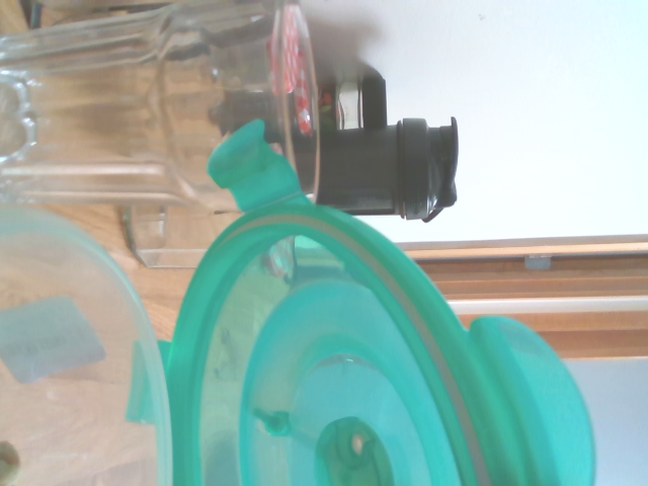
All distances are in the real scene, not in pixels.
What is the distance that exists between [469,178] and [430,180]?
1.105 feet

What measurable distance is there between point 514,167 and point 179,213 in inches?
21.13

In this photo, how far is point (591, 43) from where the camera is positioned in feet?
1.91

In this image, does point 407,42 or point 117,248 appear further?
point 407,42

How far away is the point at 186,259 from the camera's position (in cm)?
47.7

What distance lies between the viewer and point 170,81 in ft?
0.74

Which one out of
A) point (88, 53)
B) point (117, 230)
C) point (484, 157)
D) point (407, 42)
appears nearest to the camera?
point (88, 53)

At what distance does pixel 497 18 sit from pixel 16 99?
0.43 m

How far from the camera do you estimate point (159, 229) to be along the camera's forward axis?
0.43 metres

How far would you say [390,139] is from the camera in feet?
1.88

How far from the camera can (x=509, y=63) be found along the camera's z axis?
0.61m

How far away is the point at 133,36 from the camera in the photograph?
227 millimetres

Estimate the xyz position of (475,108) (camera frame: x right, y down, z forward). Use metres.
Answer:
(0.168, -0.144, 0.691)

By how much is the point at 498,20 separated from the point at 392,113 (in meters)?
0.18

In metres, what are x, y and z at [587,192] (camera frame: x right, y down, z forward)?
(0.399, -0.068, 0.940)

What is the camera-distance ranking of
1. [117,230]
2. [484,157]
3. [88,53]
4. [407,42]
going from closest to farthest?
[88,53] < [117,230] < [407,42] < [484,157]

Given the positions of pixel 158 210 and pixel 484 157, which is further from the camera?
pixel 484 157

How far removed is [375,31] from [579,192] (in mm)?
526

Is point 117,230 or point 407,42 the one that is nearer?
point 117,230

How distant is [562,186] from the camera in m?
0.92

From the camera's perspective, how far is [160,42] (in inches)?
8.78

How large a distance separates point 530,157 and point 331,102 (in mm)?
321

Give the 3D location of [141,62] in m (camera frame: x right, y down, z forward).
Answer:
(-0.067, -0.064, 0.226)
